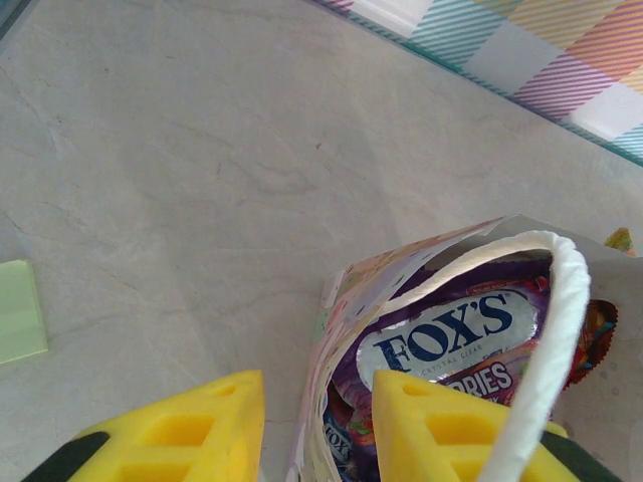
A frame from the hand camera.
the orange-red packet @ (x=601, y=331) camera depth = 0.23 m
depth to the surface at (x=17, y=285) = 0.32 m
farther object (the surface at (x=41, y=339) | the surface at (x=543, y=29)) = The surface at (x=543, y=29)
